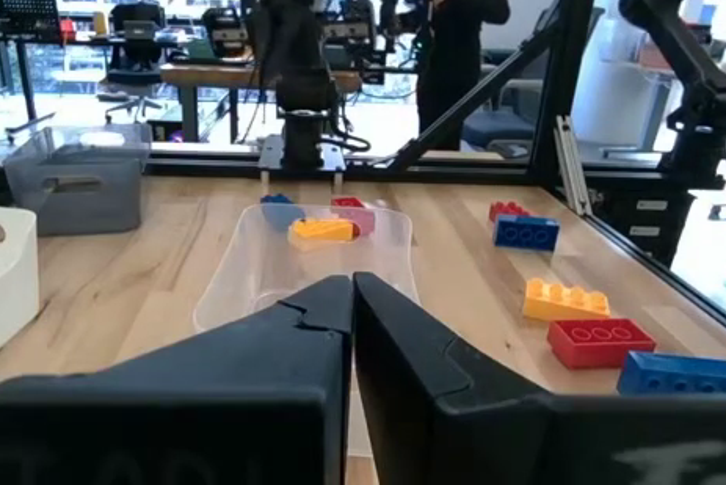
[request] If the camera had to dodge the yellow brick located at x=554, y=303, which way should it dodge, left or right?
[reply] Left
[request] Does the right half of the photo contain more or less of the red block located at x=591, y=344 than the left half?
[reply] More
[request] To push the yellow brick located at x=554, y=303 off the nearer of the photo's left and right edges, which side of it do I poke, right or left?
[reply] Left
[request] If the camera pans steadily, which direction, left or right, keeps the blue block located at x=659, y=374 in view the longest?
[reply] Right
